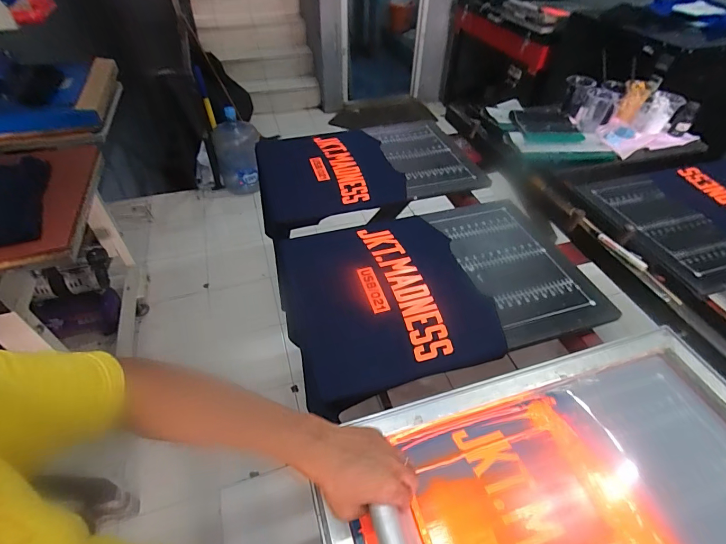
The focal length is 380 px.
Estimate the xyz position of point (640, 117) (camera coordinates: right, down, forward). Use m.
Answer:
(0.857, -0.477, 1.163)

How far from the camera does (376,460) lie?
1.295 feet

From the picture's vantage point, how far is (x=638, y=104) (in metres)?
1.18

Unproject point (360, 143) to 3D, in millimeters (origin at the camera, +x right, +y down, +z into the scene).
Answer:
(-7, -388, 1131)

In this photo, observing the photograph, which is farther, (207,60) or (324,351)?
(207,60)

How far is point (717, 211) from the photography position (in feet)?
3.09

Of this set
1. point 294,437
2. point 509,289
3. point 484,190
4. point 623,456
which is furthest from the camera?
point 484,190

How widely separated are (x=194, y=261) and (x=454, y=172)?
4.476 ft

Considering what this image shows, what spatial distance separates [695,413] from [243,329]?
1.46 m

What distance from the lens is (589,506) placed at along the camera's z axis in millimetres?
493

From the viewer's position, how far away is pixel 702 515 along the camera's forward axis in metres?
0.49

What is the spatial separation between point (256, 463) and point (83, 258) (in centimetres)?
92.1

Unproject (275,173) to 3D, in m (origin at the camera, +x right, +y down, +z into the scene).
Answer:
(-0.231, -0.260, 0.990)

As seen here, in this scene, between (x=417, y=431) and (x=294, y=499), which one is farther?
(x=294, y=499)

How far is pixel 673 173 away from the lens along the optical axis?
3.429 feet

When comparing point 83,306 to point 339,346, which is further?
point 83,306

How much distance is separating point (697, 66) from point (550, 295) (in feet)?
4.93

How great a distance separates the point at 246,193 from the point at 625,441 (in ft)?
6.82

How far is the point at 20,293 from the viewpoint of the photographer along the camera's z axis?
89.0 centimetres

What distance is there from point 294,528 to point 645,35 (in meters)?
2.23

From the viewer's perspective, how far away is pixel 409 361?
0.65 meters

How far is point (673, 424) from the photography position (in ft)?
1.86

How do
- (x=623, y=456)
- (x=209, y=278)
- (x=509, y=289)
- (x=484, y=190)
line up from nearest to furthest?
(x=623, y=456)
(x=509, y=289)
(x=484, y=190)
(x=209, y=278)
